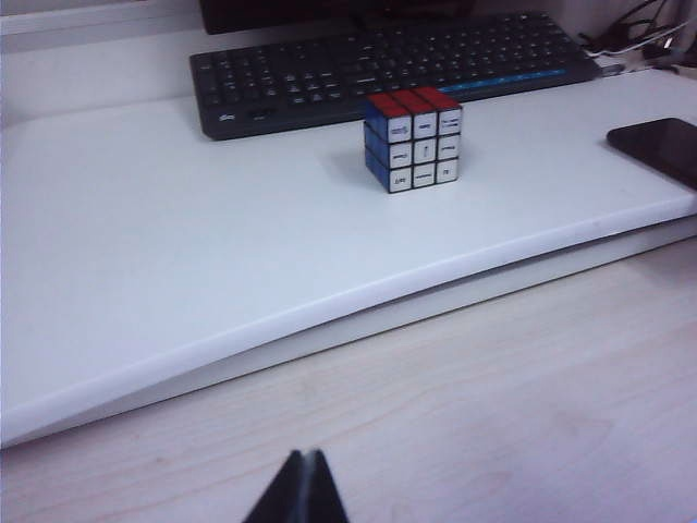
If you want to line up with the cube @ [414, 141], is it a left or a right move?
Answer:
right
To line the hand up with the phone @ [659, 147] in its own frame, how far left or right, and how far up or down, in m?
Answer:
right by 0.240m, down by 0.029m
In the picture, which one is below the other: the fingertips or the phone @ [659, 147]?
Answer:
the fingertips
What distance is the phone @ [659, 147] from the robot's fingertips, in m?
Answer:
0.400m
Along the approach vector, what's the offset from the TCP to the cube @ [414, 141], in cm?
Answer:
28.9cm
